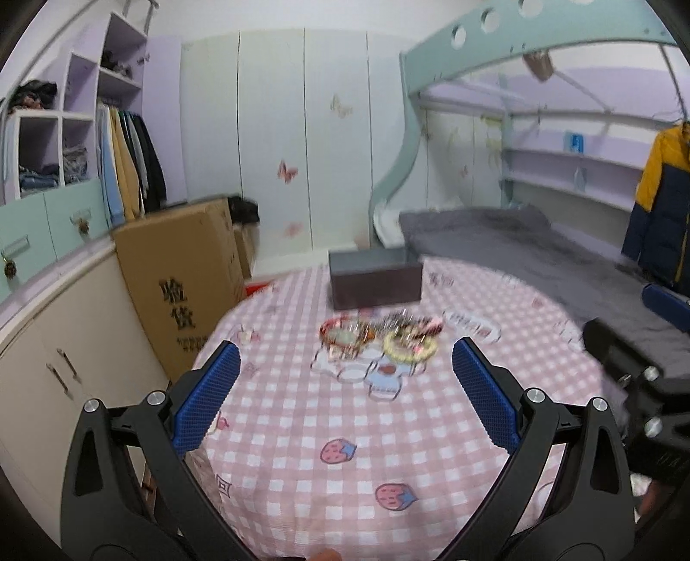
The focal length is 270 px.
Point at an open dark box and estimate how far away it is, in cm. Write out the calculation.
Location: (375, 281)
Edges: (330, 282), (422, 272)
Apparent size = √((422 − 330)² + (282 − 272)²) = 93 px
True size ≈ 13.9 cm
Distance from the camera = focal length × true size / apparent size = 270 × 13.9 / 93 = 40.4 cm
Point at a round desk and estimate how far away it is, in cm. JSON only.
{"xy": [509, 311], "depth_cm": 36.0}
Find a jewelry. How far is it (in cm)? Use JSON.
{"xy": [390, 348], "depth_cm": 31.7}
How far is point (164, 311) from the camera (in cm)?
85.6
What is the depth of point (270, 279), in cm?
132.4
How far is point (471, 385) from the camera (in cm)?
8.8
